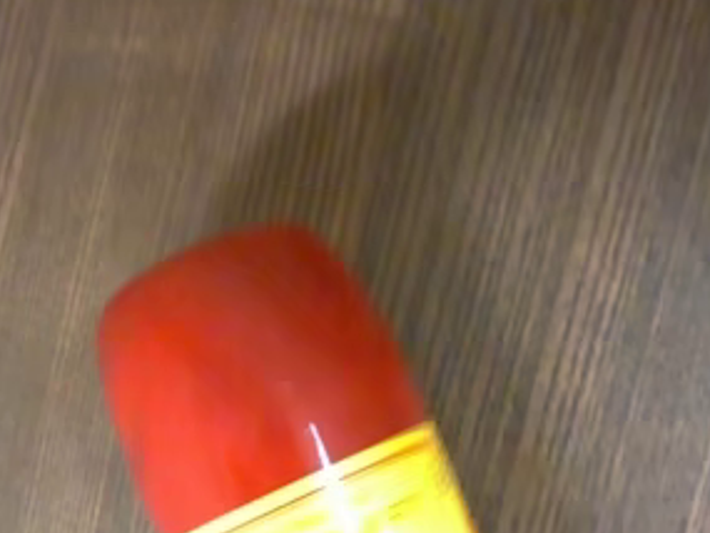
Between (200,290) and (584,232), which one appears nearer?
(200,290)

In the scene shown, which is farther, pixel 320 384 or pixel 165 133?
pixel 165 133

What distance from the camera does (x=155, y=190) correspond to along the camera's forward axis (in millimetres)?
222

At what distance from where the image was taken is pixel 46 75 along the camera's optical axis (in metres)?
0.235

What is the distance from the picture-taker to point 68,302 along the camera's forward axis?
0.728 feet

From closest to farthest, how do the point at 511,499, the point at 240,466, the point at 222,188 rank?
the point at 240,466 → the point at 511,499 → the point at 222,188

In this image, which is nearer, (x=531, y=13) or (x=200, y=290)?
(x=200, y=290)

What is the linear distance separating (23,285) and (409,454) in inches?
5.38

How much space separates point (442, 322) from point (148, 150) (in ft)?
0.311

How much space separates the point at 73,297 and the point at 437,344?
4.04 inches

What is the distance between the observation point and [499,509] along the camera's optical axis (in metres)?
0.191

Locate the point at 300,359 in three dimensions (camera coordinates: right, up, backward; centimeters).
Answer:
(-1.0, -1.7, -14.4)

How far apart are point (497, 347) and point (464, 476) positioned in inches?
1.24

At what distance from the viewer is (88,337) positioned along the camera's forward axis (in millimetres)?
219

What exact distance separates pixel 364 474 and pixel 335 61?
0.119m

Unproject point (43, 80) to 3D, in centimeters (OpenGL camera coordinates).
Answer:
(-9.3, 5.6, -23.5)

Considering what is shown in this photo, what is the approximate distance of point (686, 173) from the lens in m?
0.194

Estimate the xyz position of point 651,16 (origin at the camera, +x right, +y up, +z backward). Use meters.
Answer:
(0.068, 0.058, -0.202)

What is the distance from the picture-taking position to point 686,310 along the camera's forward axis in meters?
0.190

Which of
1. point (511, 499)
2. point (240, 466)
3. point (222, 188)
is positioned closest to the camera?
point (240, 466)

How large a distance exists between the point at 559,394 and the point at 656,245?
4.0 centimetres

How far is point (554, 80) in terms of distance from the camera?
0.669 feet

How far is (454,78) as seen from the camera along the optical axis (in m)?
0.209
